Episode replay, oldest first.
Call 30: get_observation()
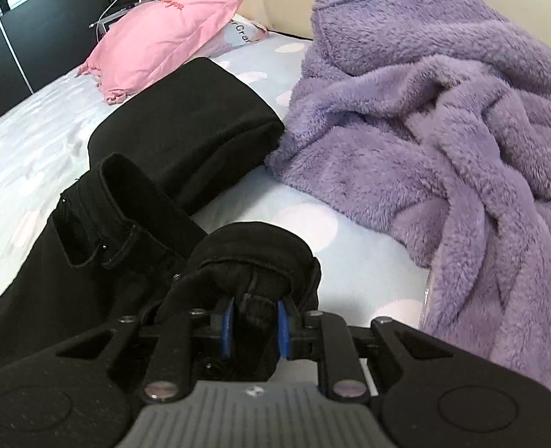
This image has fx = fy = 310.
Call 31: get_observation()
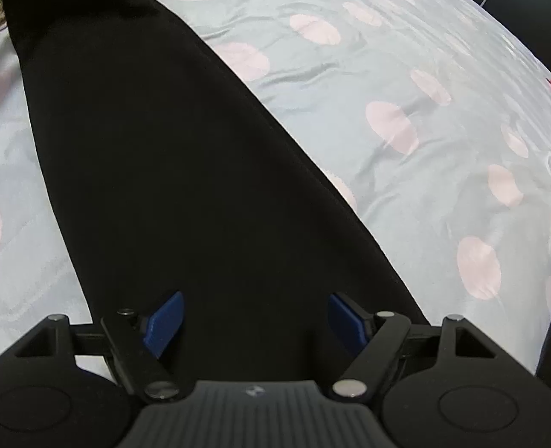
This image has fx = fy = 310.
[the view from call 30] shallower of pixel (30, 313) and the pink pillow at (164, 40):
Pixel (30, 313)
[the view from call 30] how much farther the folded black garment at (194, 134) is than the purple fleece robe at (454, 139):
8.6 cm
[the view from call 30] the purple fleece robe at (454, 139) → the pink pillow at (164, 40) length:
70.3 cm
